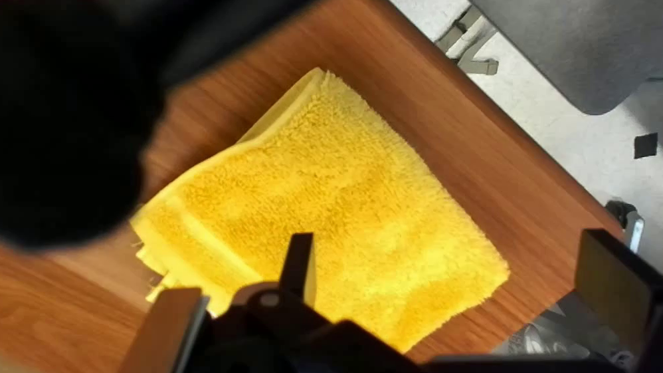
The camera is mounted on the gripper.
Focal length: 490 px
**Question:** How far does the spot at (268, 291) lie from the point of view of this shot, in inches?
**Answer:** 4.6 in

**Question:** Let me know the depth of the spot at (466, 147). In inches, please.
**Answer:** 11.6 in

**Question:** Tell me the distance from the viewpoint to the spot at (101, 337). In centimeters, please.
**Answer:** 37.3 cm

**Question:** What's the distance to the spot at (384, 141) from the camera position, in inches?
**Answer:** 11.2 in

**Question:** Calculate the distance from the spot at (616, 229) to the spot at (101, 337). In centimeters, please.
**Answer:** 37.7 cm

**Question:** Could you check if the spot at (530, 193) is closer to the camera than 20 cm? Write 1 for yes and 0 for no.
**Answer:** 0

